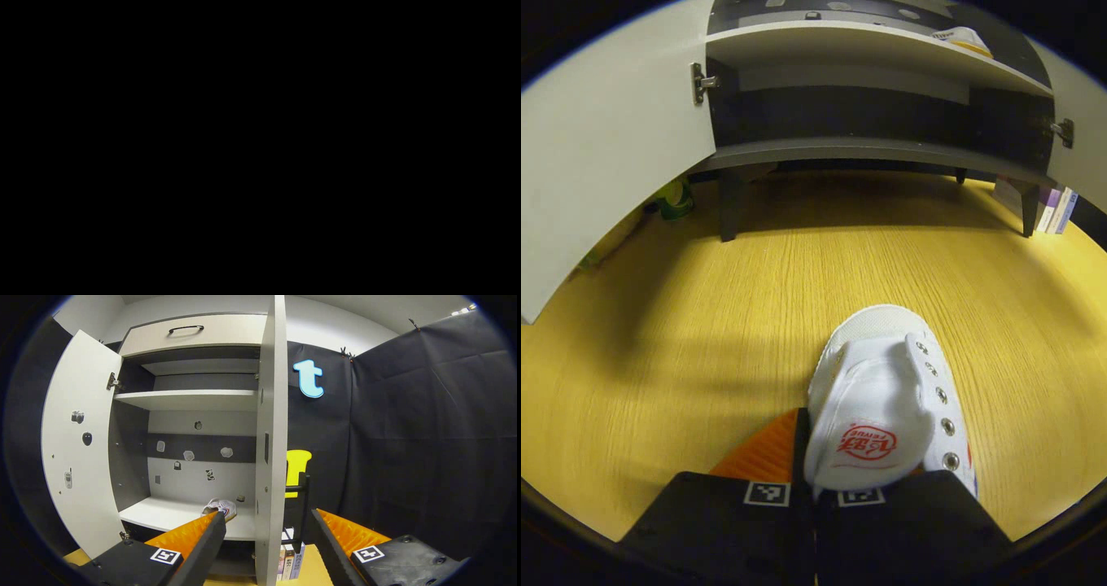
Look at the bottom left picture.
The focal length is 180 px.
* **the white shelf located at (161,512) camera range:** 52.8 centimeters
* **more distant: the spot at (347,378) or the dark handle located at (188,327):** the spot at (347,378)
* **less depth (the spot at (219,357) vs the spot at (189,347)):** the spot at (189,347)
